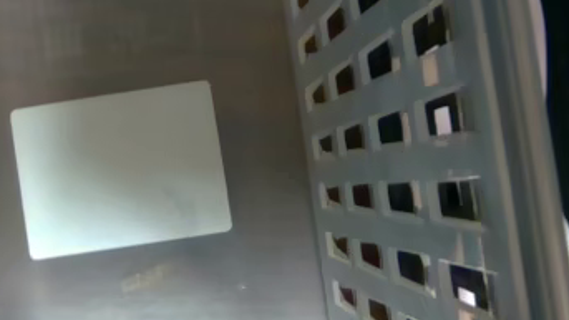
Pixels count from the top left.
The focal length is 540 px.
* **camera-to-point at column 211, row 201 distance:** 22.3cm.
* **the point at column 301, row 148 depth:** 22.8cm.
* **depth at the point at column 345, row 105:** 18.8cm.
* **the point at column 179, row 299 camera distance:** 22.0cm.
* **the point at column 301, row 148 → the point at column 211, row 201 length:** 4.3cm.
